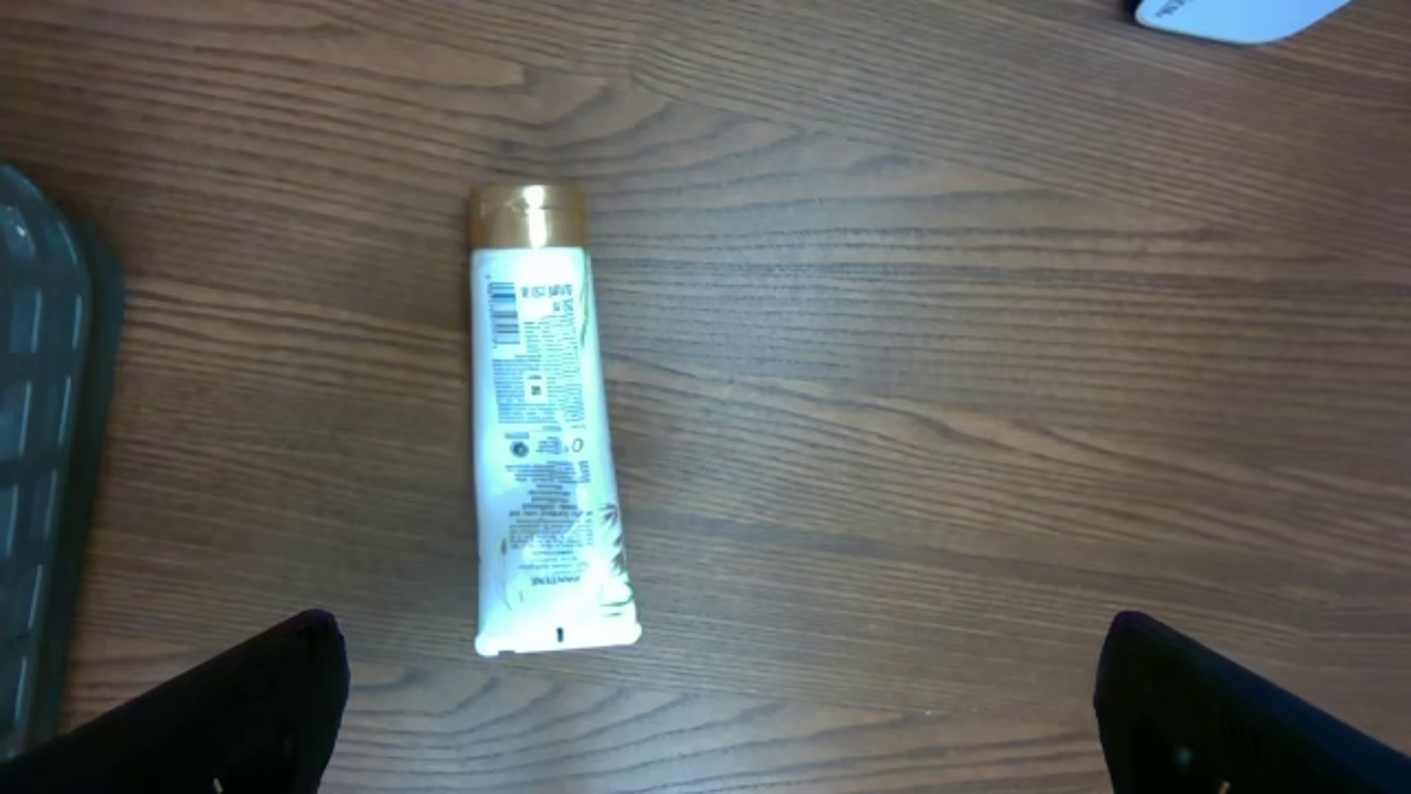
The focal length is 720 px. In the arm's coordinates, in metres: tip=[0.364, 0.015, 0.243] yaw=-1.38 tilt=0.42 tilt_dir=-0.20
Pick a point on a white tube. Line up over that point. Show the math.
White tube: at (556, 587)
Where the gripper would land: (620, 432)
Error right in the image: about -0.030 m
Error up in the image: about -0.067 m
Image right, in the arm's axes = (cos(yaw), sin(yaw)) = (cos(-1.38), sin(-1.38)) = (0.190, -0.982)
Image up, in the arm's axes = (-sin(yaw), cos(yaw)) = (0.982, 0.190)
Move = error right * image right + error up * image up = -0.030 * (0.190, -0.982) + (-0.067) * (0.982, 0.190) = (-0.071, 0.017) m
Goal = tip + move = (0.364, 0.015) + (-0.071, 0.017) = (0.293, 0.032) m
Length of the move = sqrt((-0.071)^2 + 0.017^2) = 0.073 m
Lined up before moving (within 0.02 m)? 0.073 >= 0.02, so no
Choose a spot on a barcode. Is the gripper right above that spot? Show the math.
Barcode: at (501, 290)
Where the gripper would land: (620, 432)
Error right in the image: about -0.050 m
Error up in the image: about 0.064 m
Image right, in the arm's axes = (cos(yaw), sin(yaw)) = (cos(-1.38), sin(-1.38)) = (0.190, -0.982)
Image up, in the arm's axes = (-sin(yaw), cos(yaw)) = (0.982, 0.190)
Move = error right * image right + error up * image up = -0.050 * (0.190, -0.982) + 0.064 * (0.982, 0.190) = (0.053, 0.061) m
Goal = tip + move = (0.364, 0.015) + (0.053, 0.061) = (0.417, 0.076) m
Length of the move = sqrt(0.053^2 + 0.061^2) = 0.081 m
Lined up (within 0.02 m)? 0.081 >= 0.02, so no
